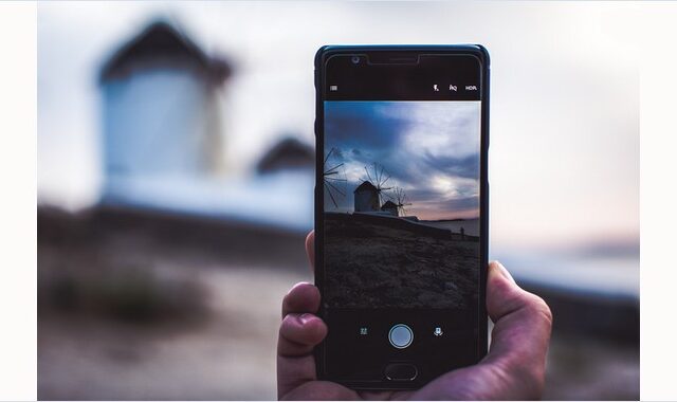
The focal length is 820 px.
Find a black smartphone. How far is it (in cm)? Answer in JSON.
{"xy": [401, 213], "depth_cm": 36.0}
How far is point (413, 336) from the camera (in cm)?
36.0
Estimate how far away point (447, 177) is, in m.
0.359
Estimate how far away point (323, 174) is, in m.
0.362
